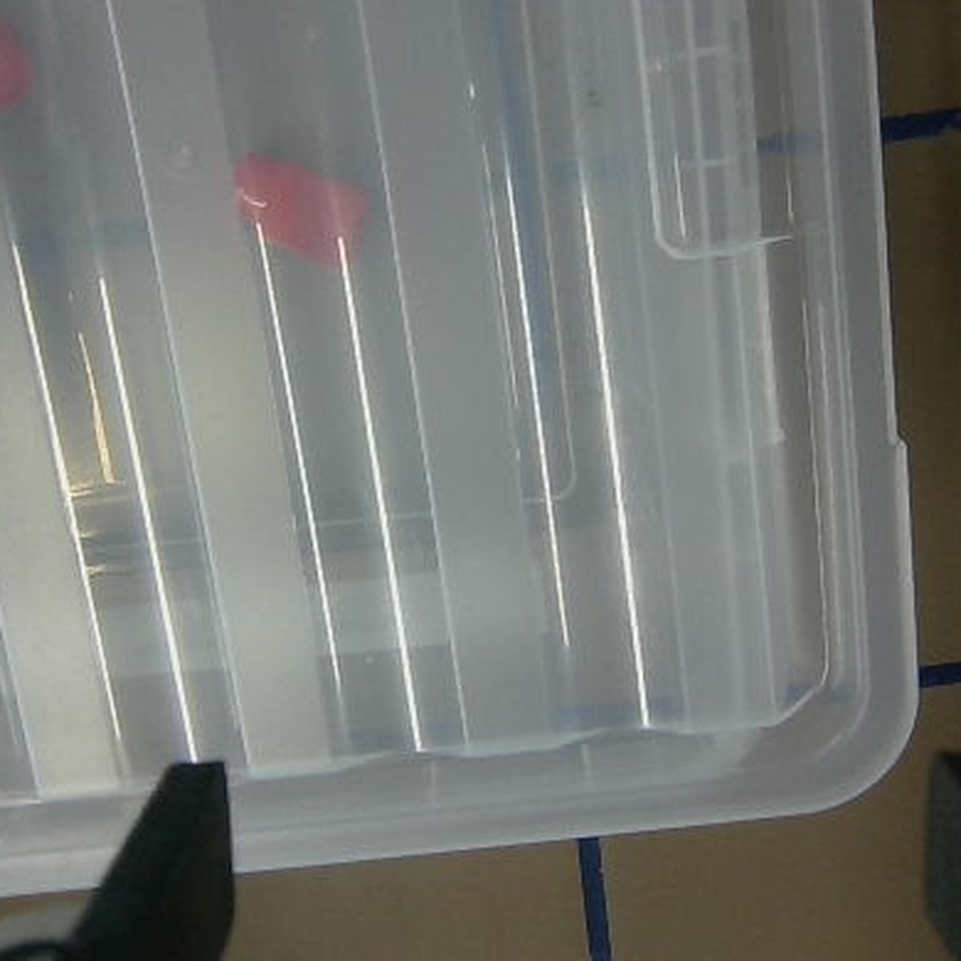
Operator: Teleop check: in the wrist view, should I jog up or down to line up with the red block @ [301, 210], and how far?
Robot: Estimate: 9.0 cm up.
Operator: What side-to-side motion aligns the claw with the red block @ [301, 210]?
Robot: Estimate: 7.3 cm left.
Operator: How far does the hand need to go straight ahead to be even with the red block @ [301, 210]?
Robot: 22.3 cm along the approach axis.
